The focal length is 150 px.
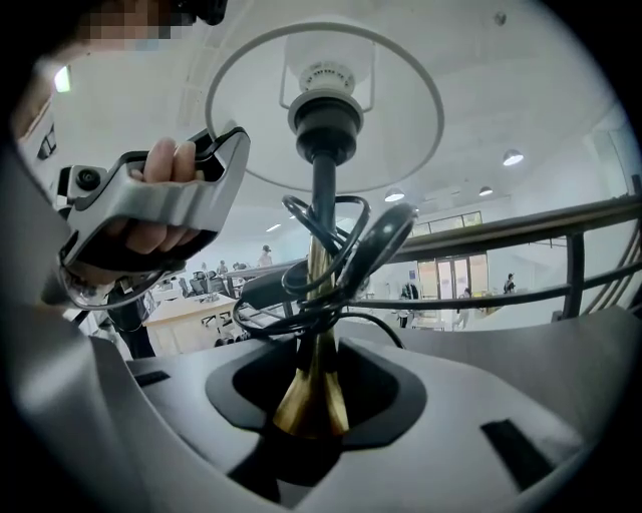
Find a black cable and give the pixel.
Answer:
[336, 266]

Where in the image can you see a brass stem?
(312, 392)

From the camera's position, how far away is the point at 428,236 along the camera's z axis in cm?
41.5

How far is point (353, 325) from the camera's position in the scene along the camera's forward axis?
52.4cm

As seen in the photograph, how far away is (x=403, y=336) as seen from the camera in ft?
1.23

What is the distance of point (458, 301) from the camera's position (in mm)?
384

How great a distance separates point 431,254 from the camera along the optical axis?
0.42 m

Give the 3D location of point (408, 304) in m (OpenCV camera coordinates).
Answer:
(0.325, 0.179, 0.501)

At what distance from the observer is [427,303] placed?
452 mm

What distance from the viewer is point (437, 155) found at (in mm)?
2910

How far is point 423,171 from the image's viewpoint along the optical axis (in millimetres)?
3597
